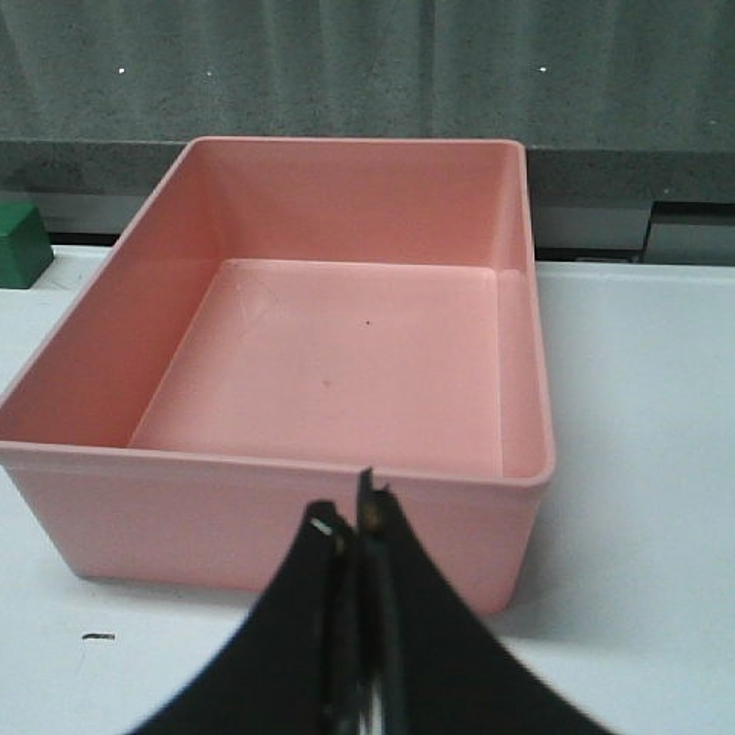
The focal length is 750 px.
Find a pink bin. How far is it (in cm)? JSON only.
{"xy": [311, 313], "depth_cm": 54.5}
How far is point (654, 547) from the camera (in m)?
0.38
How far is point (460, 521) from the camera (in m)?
0.30
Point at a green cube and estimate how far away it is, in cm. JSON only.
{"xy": [2, 244], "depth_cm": 57.0}
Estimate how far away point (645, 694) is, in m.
0.32
